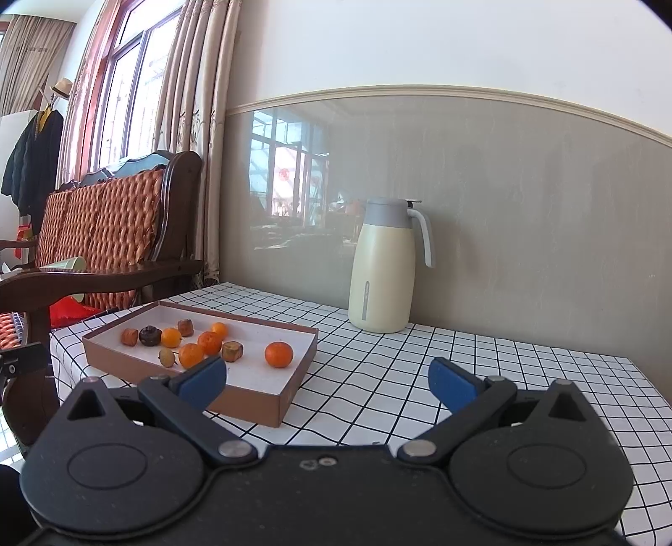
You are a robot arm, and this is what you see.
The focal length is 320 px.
- If this photo were rotated 180 degrees, would the brown fruit located at x=232, y=349 end up left of centre?
1) yes
2) no
- 2) no
- If I poke the brown fruit located at x=232, y=349 on its left side, will it slide toward the centre of the photo?
1) yes
2) no
- 1) yes
